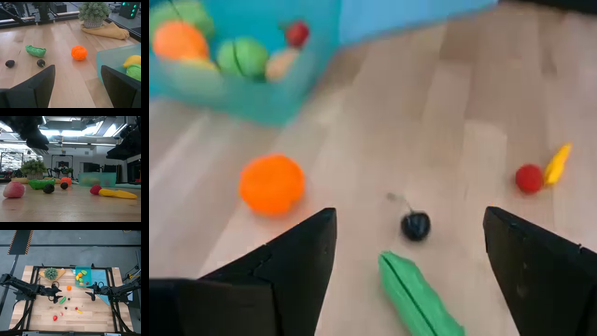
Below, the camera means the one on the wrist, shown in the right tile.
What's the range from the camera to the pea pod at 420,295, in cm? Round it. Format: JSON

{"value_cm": 20}

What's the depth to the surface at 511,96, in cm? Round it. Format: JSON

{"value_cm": 37}

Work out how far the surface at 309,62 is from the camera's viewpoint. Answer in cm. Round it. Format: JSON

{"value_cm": 32}

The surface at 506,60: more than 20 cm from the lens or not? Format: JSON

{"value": true}

